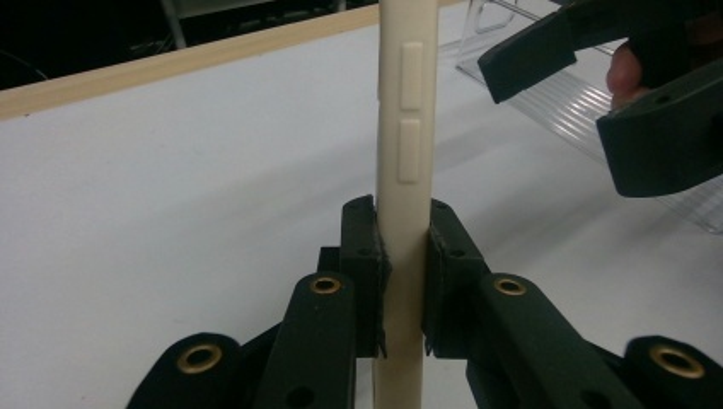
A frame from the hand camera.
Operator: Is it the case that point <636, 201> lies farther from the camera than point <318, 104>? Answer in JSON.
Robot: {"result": false}
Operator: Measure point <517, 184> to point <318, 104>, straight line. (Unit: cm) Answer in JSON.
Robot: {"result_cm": 17.7}
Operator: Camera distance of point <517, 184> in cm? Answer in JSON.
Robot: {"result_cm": 26.6}
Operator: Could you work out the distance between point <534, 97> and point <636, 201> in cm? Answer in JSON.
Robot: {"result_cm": 13.1}
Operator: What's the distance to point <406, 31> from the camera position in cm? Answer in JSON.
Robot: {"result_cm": 7.5}
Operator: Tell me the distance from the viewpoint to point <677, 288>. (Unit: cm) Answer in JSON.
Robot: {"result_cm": 21.3}
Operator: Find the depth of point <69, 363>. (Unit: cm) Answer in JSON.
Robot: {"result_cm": 17.3}
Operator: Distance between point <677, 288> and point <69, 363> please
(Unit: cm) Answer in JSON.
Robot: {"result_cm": 32.5}
